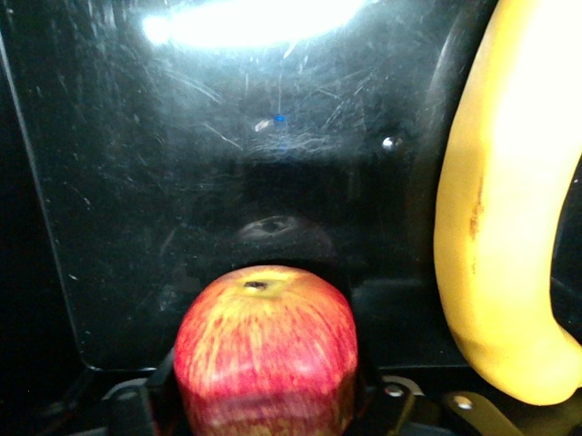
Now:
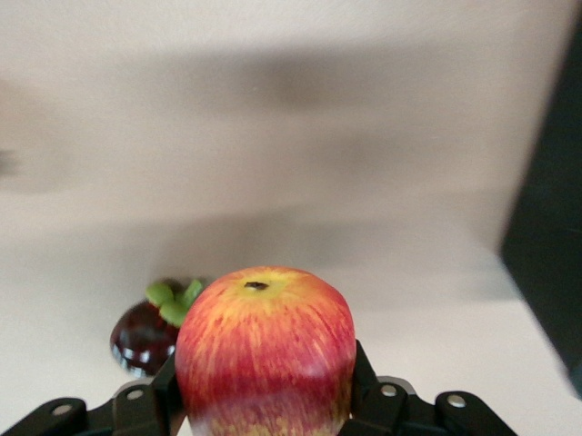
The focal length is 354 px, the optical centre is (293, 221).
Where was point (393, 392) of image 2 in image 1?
on the gripper
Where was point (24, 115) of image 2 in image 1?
out of view
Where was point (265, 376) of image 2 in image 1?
moved
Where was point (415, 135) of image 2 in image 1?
out of view
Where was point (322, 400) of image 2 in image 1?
moved
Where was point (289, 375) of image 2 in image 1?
moved
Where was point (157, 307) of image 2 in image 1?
out of view
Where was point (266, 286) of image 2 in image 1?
moved
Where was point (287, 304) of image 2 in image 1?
moved
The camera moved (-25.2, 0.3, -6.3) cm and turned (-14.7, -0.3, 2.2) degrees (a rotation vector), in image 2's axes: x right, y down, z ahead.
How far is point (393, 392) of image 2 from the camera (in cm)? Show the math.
Same point in image 1: it moves with the camera, so can't triangulate
Depth ≈ 10.9 cm
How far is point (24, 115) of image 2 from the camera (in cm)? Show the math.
Same point in image 1: out of view, so can't triangulate
Depth ≈ 19.4 cm
